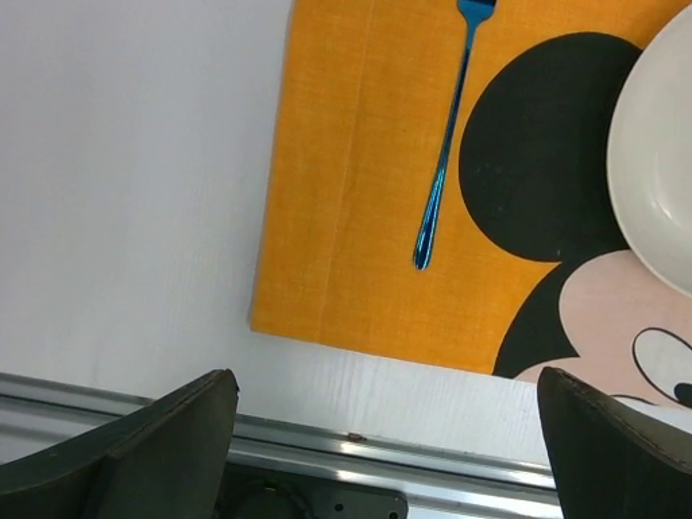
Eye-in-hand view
the blue fork seen at x=478, y=14 ahead of fingertips along the gripper's axis (cm):
27
the blue fork seen at x=478, y=14 sideways correction (cm; count right as positive):
6
